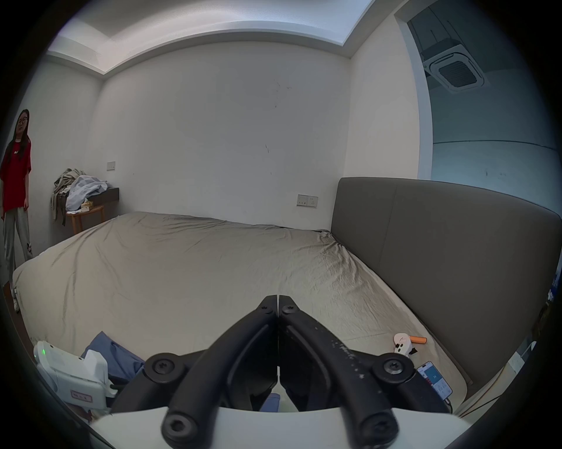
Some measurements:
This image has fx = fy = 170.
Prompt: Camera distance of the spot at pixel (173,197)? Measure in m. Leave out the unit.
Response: 1.29

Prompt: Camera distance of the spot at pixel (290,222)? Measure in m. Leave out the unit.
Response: 1.42

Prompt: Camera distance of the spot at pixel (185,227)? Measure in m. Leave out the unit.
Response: 1.07

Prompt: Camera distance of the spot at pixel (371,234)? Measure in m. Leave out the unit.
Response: 0.81

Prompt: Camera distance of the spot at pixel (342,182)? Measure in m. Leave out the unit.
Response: 1.24

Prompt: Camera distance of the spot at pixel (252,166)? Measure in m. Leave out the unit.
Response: 1.28

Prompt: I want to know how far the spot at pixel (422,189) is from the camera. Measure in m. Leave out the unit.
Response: 0.47

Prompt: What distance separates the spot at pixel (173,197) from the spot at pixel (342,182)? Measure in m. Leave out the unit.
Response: 1.46

